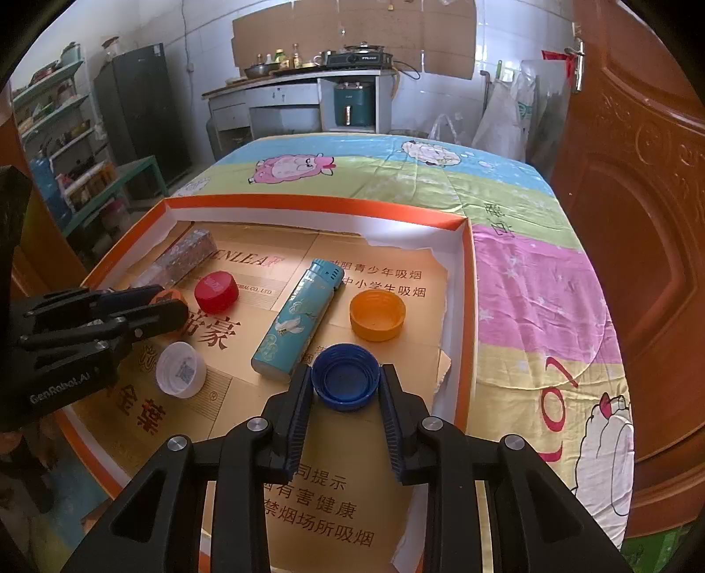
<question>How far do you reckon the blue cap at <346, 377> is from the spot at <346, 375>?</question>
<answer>0.001 metres</answer>
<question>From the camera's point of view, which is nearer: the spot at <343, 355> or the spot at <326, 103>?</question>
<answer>The spot at <343, 355></answer>
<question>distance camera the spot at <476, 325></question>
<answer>0.114 metres</answer>
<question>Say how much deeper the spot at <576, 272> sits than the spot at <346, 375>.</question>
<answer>0.058 metres</answer>
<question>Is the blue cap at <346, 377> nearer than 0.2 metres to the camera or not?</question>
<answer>Yep</answer>
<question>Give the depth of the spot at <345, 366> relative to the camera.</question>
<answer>0.124 metres</answer>
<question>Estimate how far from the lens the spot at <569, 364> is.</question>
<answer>0.129 metres</answer>
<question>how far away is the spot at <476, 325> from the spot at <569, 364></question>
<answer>0.092 metres</answer>
